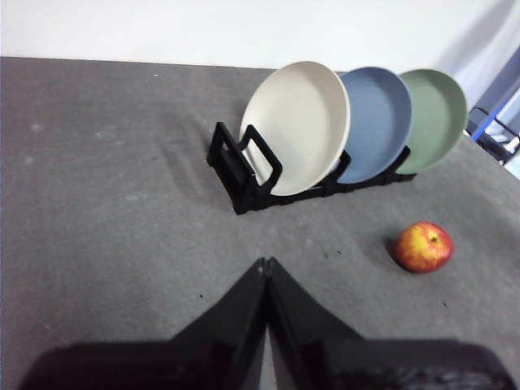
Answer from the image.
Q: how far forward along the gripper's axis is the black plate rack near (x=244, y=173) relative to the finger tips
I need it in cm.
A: 39.5 cm
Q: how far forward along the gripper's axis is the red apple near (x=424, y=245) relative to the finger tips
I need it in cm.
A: 34.7 cm
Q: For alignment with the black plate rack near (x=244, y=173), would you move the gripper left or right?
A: left
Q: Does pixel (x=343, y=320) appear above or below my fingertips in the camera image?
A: below
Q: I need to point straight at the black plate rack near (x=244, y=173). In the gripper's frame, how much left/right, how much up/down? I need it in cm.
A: left: 3.2 cm / down: 8.4 cm
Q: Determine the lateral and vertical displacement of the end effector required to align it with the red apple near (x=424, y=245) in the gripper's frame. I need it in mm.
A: right: 222 mm / down: 176 mm
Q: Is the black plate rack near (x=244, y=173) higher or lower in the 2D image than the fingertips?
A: higher
